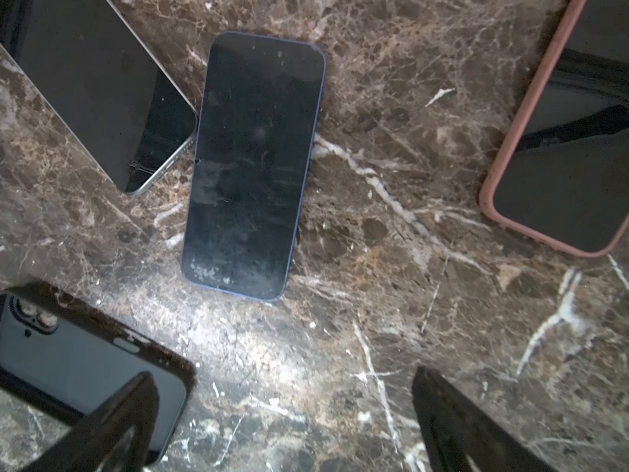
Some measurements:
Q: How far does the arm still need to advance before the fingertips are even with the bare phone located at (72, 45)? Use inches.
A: 5.4 inches more.
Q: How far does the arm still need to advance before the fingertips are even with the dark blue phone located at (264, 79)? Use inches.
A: 4.6 inches more.
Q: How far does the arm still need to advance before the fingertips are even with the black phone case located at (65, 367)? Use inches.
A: 2.8 inches more.
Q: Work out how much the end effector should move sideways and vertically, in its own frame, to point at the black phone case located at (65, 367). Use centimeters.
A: Shift 16.1 centimeters left and 8.2 centimeters down.
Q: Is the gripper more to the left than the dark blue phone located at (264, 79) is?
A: no
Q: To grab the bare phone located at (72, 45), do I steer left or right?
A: The bare phone located at (72, 45)? left.
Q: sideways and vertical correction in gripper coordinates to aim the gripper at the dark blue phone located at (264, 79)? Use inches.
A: It's 0.4 inches left and 3.7 inches up in the gripper's frame.
